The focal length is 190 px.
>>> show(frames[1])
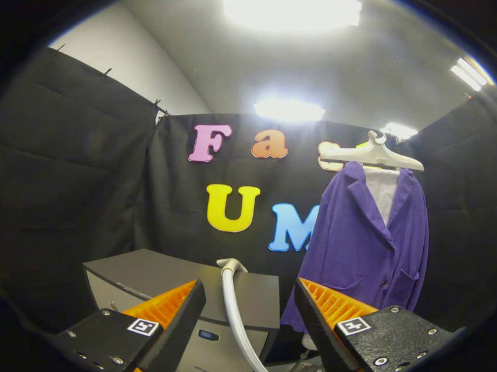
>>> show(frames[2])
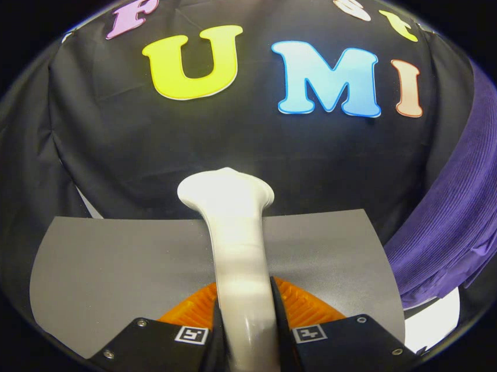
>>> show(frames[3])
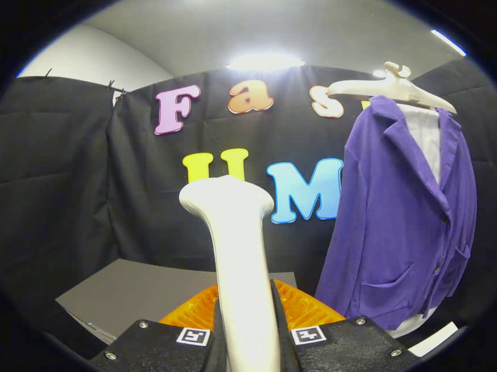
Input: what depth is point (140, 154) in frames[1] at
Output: 110.2 centimetres.
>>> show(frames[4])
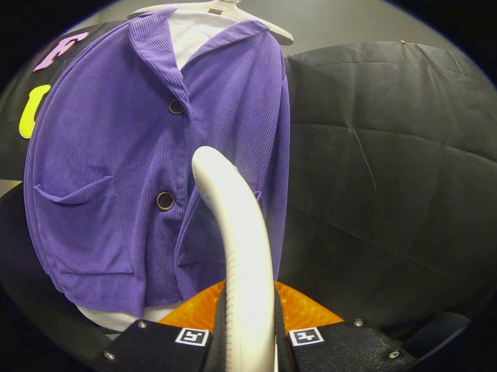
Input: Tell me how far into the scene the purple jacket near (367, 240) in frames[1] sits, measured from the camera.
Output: 42.8 centimetres.
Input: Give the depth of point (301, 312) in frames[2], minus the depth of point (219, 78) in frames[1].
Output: -209.9 centimetres.
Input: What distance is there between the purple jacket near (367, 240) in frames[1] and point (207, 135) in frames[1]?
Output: 112.8 centimetres.
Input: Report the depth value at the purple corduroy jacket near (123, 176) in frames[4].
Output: 18.0 centimetres.
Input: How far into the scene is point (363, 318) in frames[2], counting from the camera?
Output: 5.5 centimetres.
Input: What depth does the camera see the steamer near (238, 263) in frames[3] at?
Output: 10.7 centimetres.
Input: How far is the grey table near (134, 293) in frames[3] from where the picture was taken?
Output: 29.6 centimetres.
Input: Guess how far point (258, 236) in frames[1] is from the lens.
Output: 102.6 centimetres.
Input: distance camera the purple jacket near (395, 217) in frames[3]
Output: 25.2 centimetres.
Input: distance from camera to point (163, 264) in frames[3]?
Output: 82.4 centimetres.
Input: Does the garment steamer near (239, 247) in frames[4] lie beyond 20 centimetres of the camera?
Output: No.
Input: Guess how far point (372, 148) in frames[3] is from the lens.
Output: 27.6 centimetres.
